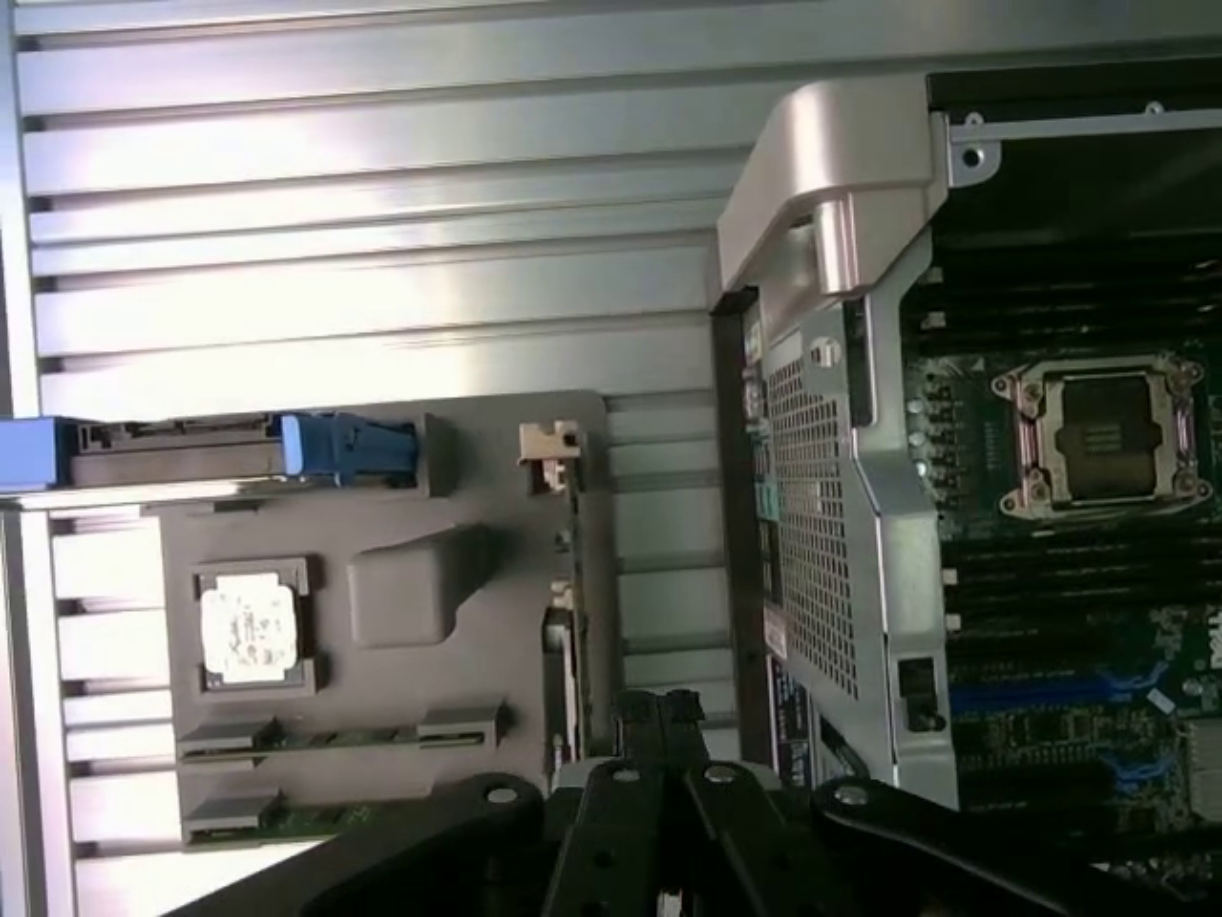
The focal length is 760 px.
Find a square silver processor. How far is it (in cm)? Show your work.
Pixel: (1104, 444)
Endpoints: (1016, 443), (1191, 432)
Apparent size = √((1191 − 1016)² + (443 − 432)²) = 175 px
Physical size ≈ 8.3 cm
Distance = focal length × physical size ÷ apparent size = 760 × 8.3 ÷ 175 = 36.0 cm
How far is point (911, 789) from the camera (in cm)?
20.0
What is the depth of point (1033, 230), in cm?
33.6
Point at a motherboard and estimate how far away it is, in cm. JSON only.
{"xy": [1062, 383], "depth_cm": 34.7}
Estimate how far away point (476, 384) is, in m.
0.367
